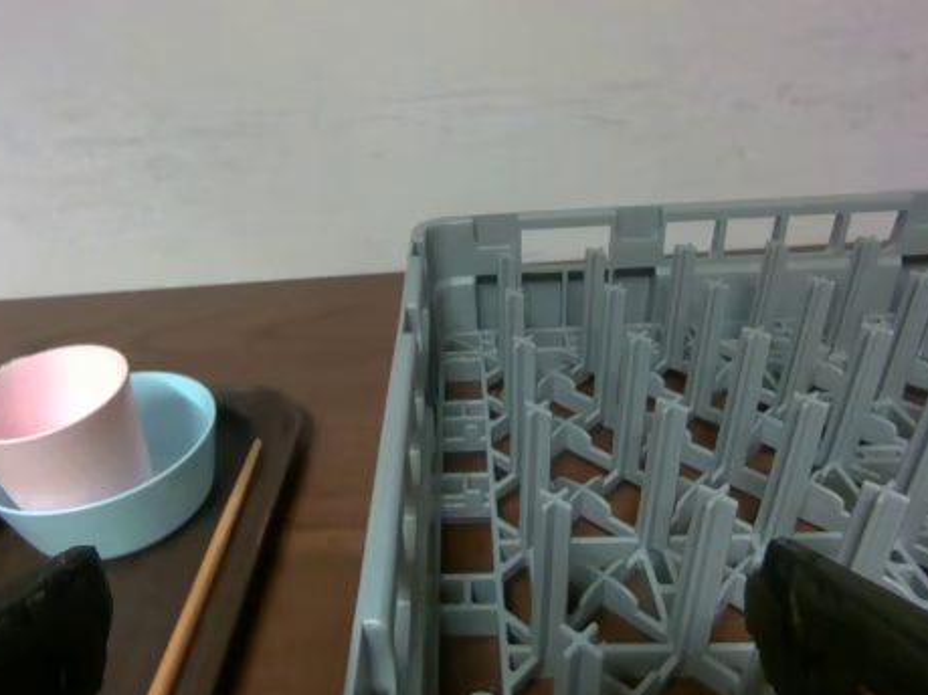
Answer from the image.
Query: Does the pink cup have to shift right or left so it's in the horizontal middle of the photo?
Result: right
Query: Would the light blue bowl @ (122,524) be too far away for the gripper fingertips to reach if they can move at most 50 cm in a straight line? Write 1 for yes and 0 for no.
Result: 0
